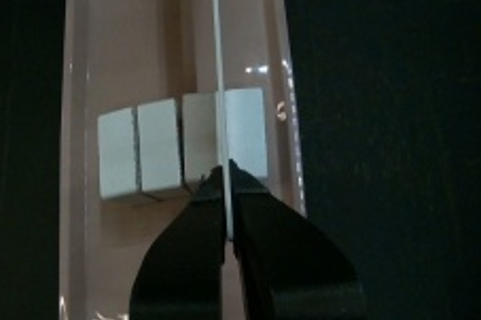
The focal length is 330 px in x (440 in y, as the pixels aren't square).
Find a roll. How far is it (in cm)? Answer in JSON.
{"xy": [159, 151], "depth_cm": 17.6}
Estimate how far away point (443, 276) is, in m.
0.192
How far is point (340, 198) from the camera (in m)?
0.205
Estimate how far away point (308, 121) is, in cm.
21.6
